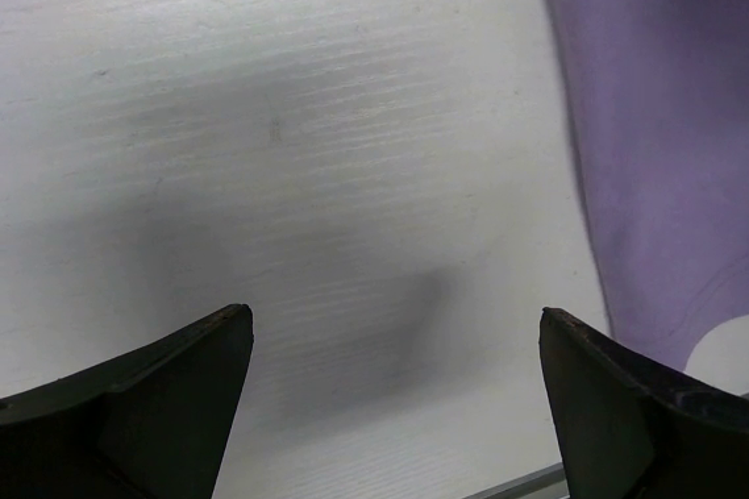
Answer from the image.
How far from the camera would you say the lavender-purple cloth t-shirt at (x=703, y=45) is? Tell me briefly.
From the lens, the lavender-purple cloth t-shirt at (x=703, y=45) is about 194 millimetres away.
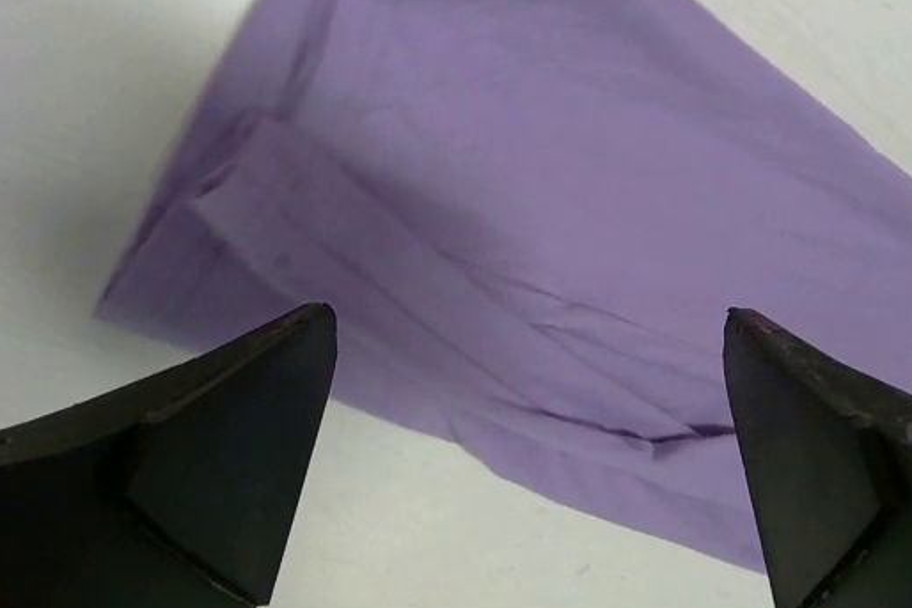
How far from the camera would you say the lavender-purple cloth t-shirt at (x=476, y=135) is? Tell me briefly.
From the lens, the lavender-purple cloth t-shirt at (x=476, y=135) is about 252 millimetres away.
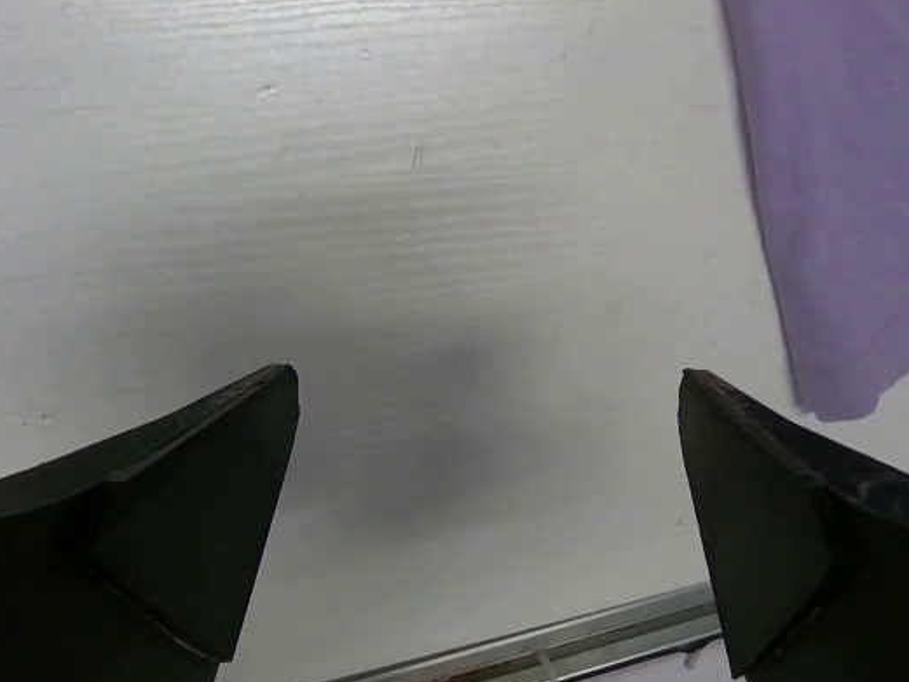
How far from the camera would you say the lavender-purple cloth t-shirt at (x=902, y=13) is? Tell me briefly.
From the lens, the lavender-purple cloth t-shirt at (x=902, y=13) is about 250 millimetres away.
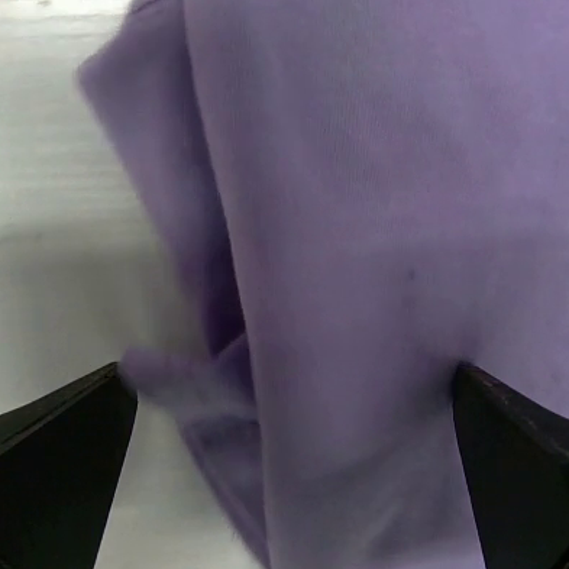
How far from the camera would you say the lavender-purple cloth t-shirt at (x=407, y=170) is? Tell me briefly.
From the lens, the lavender-purple cloth t-shirt at (x=407, y=170) is about 125 millimetres away.
